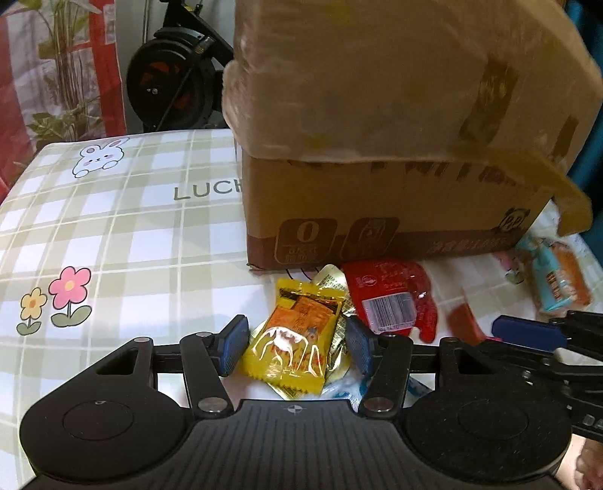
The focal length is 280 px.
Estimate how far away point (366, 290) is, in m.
0.17
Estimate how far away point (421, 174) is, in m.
0.14
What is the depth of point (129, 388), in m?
0.06
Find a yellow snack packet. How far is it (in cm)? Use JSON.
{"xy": [287, 354], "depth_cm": 13.0}
